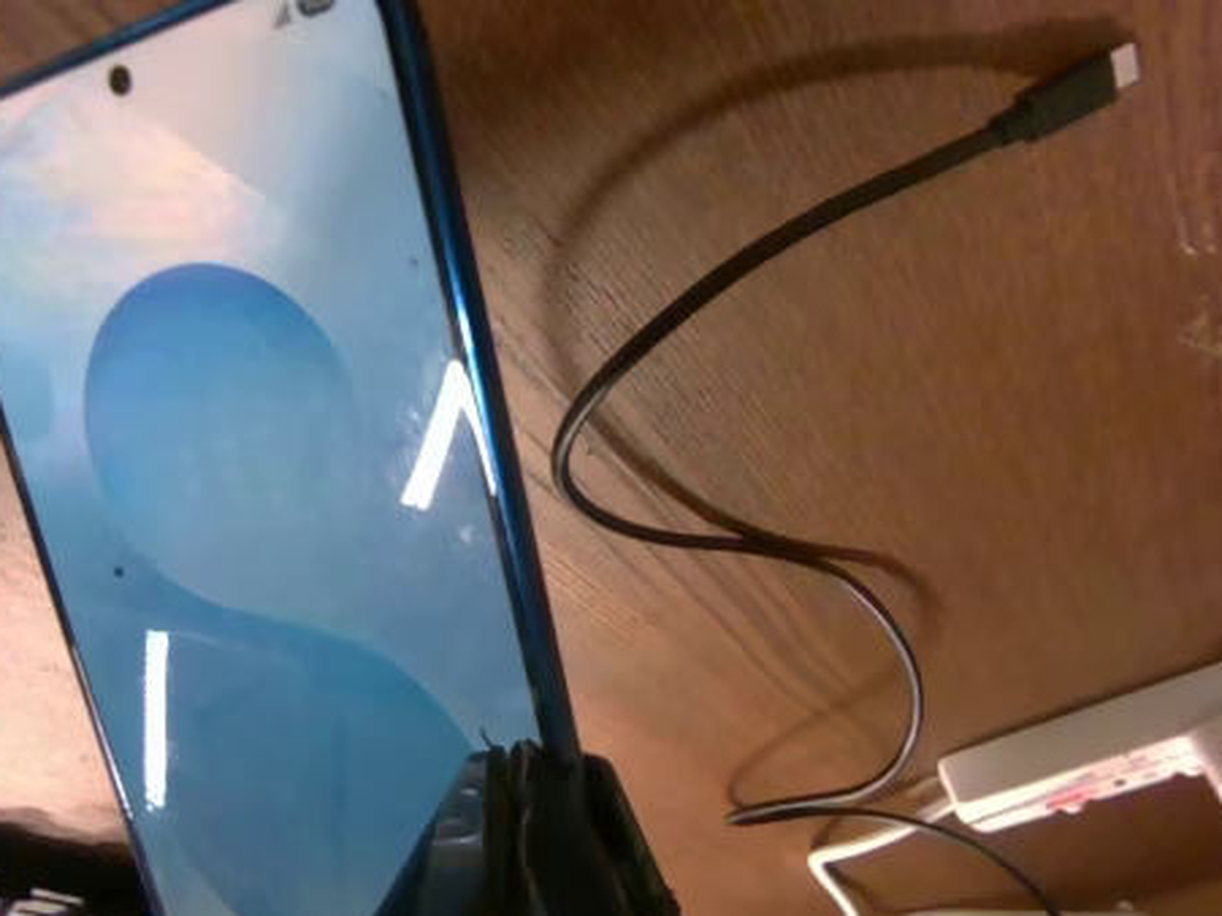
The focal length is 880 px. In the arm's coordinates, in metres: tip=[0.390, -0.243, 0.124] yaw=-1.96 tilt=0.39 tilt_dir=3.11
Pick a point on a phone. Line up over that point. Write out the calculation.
Phone: at (191, 191)
Spot straight below the gripper: (502, 675)
Error right in the picture ~ -0.030 m
Error up in the picture ~ 0.042 m
Picture right, in the arm's axes = (cos(yaw), sin(yaw)) = (cos(-1.96), sin(-1.96)) = (-0.379, -0.925)
Picture up, in the arm's axes = (-sin(yaw), cos(yaw)) = (0.925, -0.379)
Move = error right * picture right + error up * picture up = -0.030 * (-0.379, -0.925) + 0.042 * (0.925, -0.379) = (0.050, 0.012) m
Target = tip + move = (0.390, -0.243) + (0.050, 0.012) = (0.440, -0.231) m
Length of the move = sqrt(0.050**2 + 0.012**2) = 0.051 m
Lined up already (within 0.02 m)? 0.051 >= 0.02, so no
